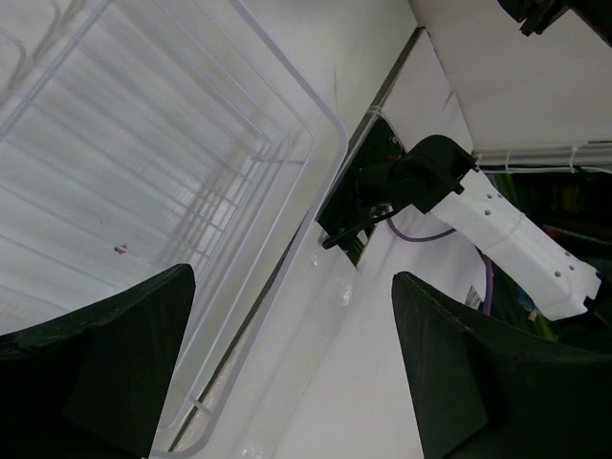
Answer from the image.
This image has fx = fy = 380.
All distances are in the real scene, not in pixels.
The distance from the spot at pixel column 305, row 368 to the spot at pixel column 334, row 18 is 46.6 centimetres.
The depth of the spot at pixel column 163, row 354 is 12.0 centimetres.
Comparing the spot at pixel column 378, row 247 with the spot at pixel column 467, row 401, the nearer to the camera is the spot at pixel column 467, row 401.
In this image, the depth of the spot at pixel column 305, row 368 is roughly 51.1 centimetres.
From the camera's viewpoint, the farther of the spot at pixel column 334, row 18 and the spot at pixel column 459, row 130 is the spot at pixel column 459, row 130.
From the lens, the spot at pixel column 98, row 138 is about 31.3 centimetres away.
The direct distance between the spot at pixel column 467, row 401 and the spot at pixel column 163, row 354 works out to 9.0 centimetres.
